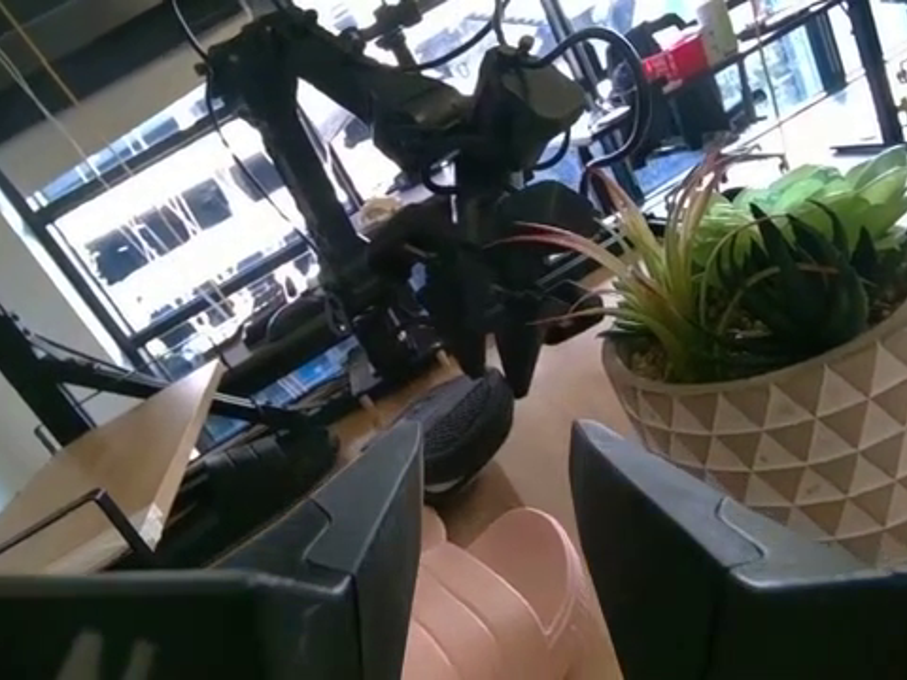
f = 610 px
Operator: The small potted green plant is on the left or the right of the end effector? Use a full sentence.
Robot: Measured against the claw, the small potted green plant lies right.
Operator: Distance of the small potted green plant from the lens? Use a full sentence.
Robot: The z-distance from the camera to the small potted green plant is 0.212 m.
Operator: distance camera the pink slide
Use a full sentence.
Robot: The camera sees the pink slide at a depth of 0.276 m.
